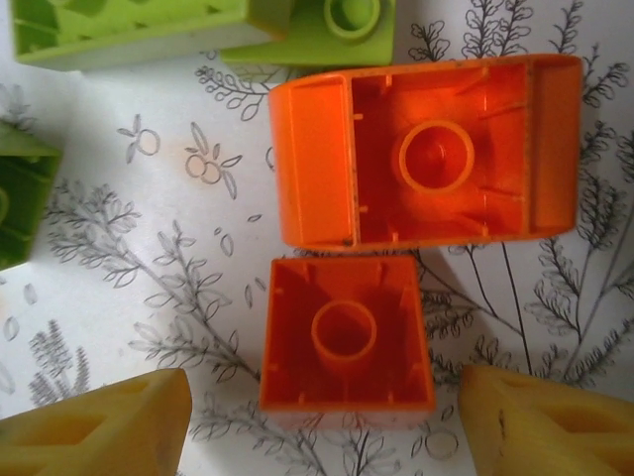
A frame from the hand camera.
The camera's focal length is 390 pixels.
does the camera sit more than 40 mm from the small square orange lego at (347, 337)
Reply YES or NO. YES.
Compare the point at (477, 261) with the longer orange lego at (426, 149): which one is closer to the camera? The longer orange lego at (426, 149).
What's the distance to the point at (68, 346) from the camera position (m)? Around 0.104 m.
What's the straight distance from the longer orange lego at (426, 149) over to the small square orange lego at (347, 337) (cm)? Around 4.2 cm.
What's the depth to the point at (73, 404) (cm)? Around 7.3 cm.
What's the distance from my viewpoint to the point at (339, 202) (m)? Around 0.071 m.
